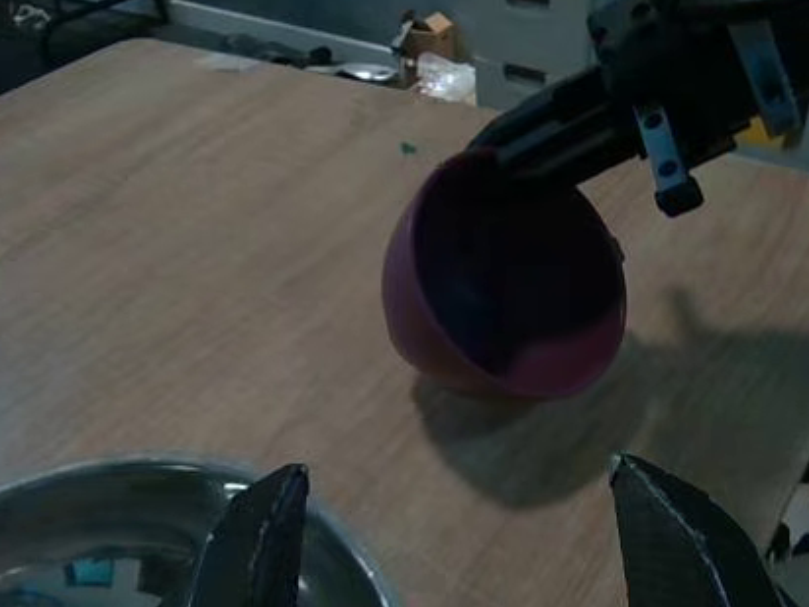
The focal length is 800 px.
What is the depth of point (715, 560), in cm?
8.0
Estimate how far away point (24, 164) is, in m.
0.561
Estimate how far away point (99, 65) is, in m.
0.691
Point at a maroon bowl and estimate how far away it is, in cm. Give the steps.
Pixel: (503, 277)
Edges: (394, 238), (622, 333)
Apparent span = sqrt((622 - 394)^2 + (333 - 238)^2) = 247 px
Actual span ≈ 9.7 cm
Distance from the camera = focal length * actual span / apparent span = 800 * 9.7 / 247 = 31.4 cm
